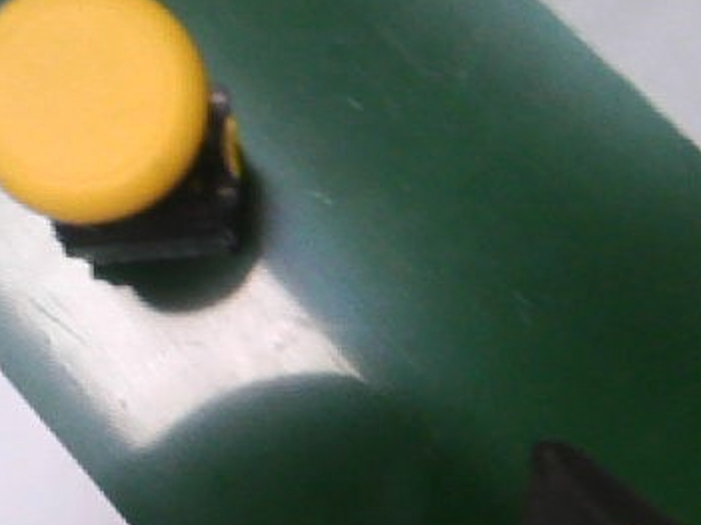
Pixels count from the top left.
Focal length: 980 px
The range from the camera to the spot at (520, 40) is 22.7 cm.
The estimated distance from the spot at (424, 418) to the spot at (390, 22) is 8.9 cm.
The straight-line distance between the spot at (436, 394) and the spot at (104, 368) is 7.3 cm.
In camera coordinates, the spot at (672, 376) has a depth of 21.8 cm.
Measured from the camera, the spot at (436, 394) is 21.6 cm away.
